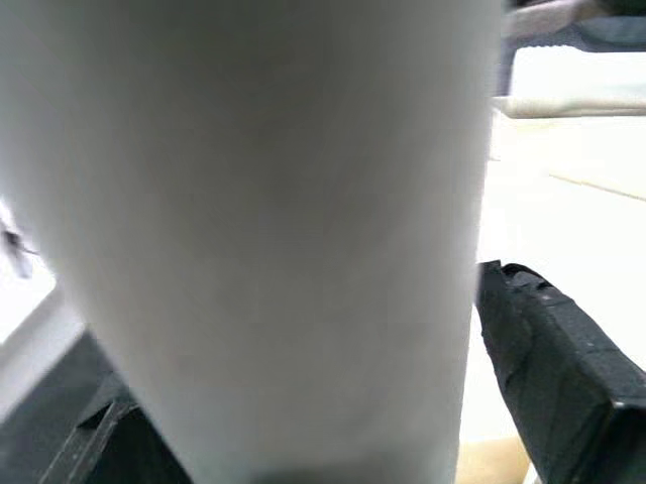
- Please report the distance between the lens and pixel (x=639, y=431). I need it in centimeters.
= 5
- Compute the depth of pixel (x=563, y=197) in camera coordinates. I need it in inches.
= 10
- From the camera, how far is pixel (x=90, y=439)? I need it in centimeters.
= 6
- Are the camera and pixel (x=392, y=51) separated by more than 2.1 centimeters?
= Yes.
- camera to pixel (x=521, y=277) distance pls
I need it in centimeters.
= 8
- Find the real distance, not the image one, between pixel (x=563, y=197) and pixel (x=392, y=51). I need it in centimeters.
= 25
